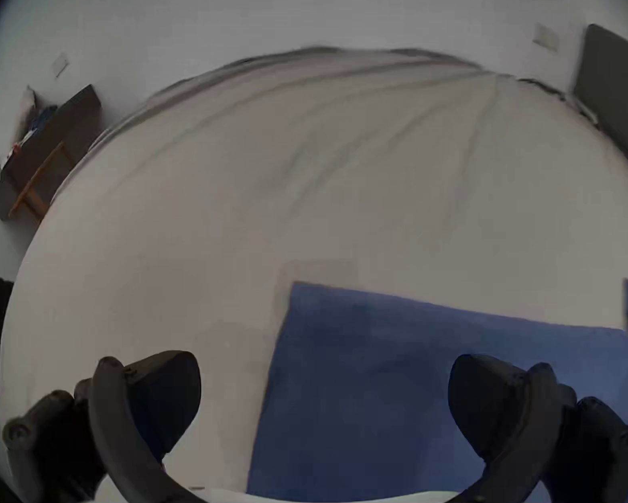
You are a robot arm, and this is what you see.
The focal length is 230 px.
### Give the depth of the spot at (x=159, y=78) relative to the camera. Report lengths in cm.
About 59.4 cm.

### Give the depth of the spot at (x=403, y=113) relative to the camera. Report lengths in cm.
About 22.2 cm.

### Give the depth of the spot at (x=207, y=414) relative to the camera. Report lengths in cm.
About 8.8 cm.

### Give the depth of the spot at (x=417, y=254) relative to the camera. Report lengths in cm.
About 12.4 cm.

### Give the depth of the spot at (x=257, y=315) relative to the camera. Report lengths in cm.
About 11.5 cm.

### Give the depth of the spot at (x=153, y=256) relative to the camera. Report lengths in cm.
About 14.7 cm.

